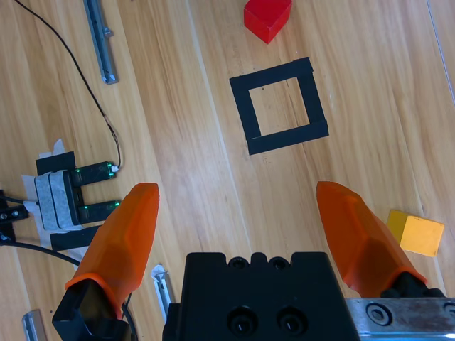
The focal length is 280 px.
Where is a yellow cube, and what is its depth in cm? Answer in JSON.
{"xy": [417, 234], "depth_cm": 30.4}
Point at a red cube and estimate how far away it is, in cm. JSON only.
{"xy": [266, 17], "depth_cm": 31.2}
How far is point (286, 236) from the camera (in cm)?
35.4
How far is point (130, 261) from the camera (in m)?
0.103
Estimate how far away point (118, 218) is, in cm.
10.9
